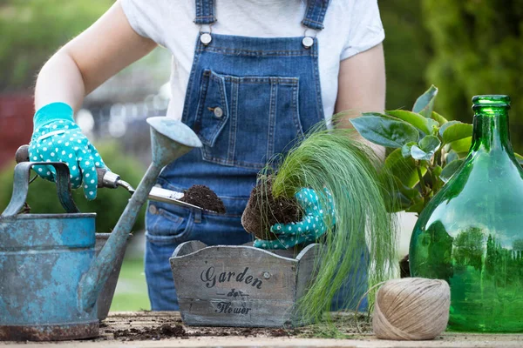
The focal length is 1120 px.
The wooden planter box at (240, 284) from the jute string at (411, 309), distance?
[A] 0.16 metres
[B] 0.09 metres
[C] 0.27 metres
[C]
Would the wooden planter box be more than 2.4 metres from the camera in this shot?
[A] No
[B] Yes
[A]
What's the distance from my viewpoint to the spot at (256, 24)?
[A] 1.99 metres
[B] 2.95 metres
[A]
